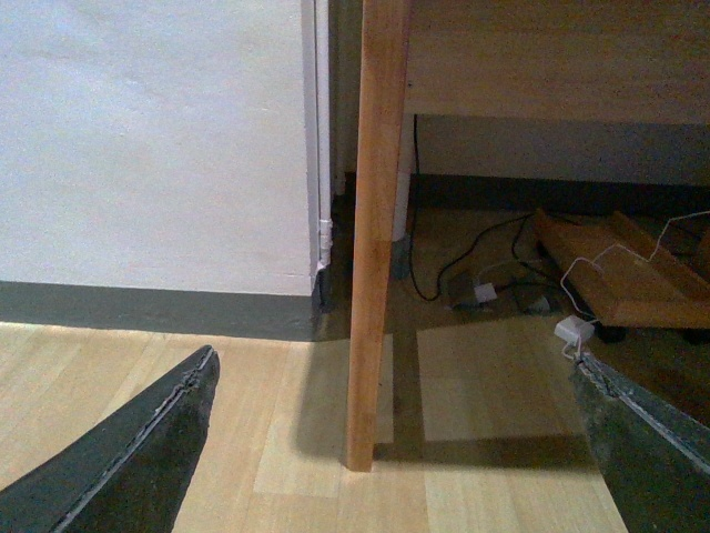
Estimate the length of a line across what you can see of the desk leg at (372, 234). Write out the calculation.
Physical size ≈ 3.7 cm
Edges: (355, 234), (392, 236)
Size in the image = √((392 − 355)² + (236 − 234)²) = 37 px
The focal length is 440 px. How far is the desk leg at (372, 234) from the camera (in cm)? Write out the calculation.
Distance from the camera = focal length × physical size / size in the image = 440 × 3.7 / 37 = 44.0 cm
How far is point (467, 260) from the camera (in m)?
1.18
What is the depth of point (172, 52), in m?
0.62
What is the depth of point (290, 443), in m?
0.70
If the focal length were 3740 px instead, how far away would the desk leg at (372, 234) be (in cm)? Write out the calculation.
Distance from the camera = focal length × physical size / size in the image = 3740 × 3.7 / 37 = 374.0 cm
